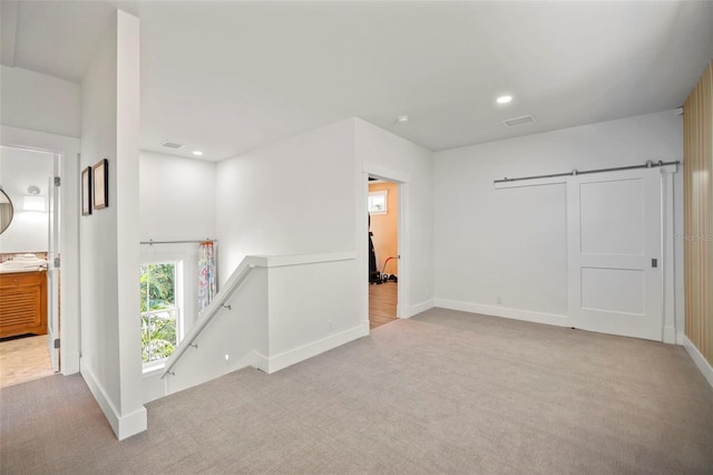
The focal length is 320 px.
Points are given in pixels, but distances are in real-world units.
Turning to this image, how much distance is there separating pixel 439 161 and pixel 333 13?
12.6ft

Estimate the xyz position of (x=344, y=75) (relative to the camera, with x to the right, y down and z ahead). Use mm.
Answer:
(-106, -1469, 2924)

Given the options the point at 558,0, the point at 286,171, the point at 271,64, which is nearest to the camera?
the point at 558,0

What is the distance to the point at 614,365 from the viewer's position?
3111 millimetres

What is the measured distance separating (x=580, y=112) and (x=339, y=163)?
2927 mm

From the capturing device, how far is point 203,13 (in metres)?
2.09

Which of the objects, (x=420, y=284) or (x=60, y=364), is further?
(x=420, y=284)

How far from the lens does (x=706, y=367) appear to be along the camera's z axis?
279cm

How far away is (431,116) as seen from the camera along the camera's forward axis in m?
3.93

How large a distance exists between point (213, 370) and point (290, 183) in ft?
8.70

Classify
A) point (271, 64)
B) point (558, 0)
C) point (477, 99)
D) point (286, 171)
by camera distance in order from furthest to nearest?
1. point (286, 171)
2. point (477, 99)
3. point (271, 64)
4. point (558, 0)

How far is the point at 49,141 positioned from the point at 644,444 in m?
4.93

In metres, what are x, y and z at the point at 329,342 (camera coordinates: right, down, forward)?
(-0.30, 1.16, 3.57)

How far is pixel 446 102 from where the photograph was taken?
138 inches

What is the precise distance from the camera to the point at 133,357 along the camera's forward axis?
205 centimetres

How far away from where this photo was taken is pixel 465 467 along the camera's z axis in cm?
175

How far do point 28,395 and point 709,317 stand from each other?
5.72 meters

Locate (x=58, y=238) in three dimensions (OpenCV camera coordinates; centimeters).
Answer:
(-273, 1, 295)

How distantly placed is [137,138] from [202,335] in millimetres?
2371

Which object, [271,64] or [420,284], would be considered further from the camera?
[420,284]

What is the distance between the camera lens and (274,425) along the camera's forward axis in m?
2.14

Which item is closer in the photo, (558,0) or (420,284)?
(558,0)

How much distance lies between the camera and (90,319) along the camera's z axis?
2.67 m
